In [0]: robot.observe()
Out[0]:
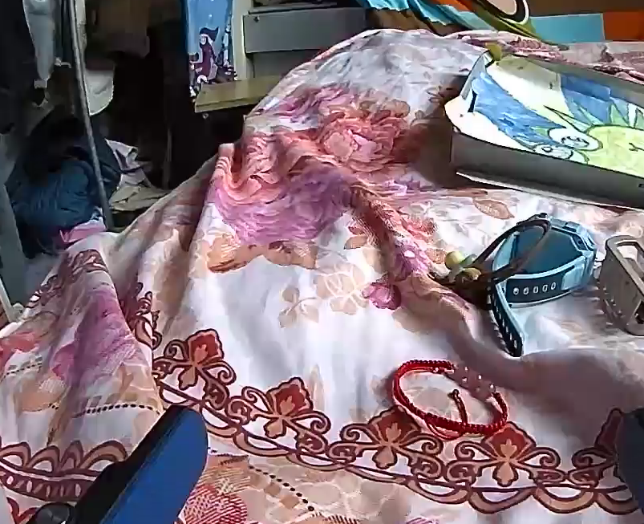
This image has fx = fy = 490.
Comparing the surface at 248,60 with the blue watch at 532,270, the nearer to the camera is the blue watch at 532,270.
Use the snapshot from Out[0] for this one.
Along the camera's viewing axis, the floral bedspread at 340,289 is 10.8 inches out.
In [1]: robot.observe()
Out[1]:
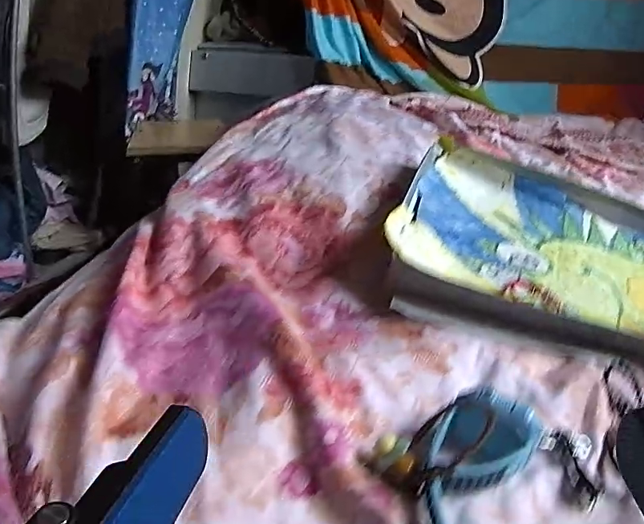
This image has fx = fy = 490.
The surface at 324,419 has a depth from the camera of 9.8 inches.
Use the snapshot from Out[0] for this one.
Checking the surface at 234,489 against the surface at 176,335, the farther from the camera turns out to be the surface at 176,335.
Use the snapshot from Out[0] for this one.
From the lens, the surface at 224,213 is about 13.8 inches away.
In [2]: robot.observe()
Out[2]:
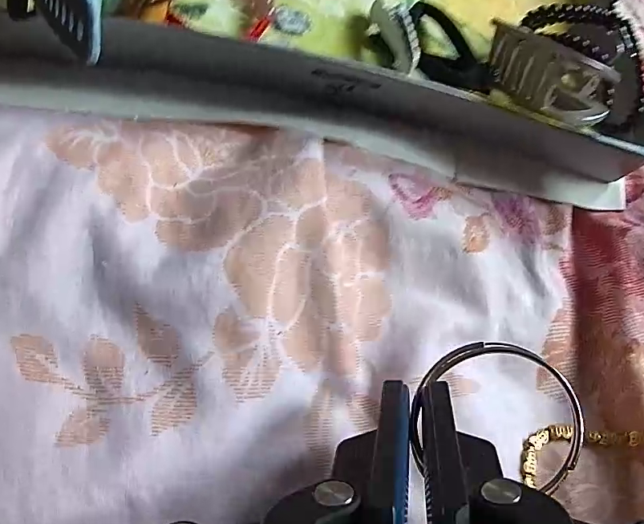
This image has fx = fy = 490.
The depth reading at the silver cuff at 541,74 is 7.0 inches.
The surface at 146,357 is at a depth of 4.6 inches.
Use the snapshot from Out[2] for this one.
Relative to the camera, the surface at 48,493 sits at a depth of 3.8 inches.
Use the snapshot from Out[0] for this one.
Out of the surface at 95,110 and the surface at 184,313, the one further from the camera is the surface at 95,110.
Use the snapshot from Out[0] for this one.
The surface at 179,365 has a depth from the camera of 9.0 inches.
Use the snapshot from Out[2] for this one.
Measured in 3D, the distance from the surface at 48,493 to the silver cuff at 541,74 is 8.6 inches.
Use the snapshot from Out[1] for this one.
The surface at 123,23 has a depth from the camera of 37.2 inches.
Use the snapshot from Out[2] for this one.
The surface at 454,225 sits 7.0 inches from the camera.
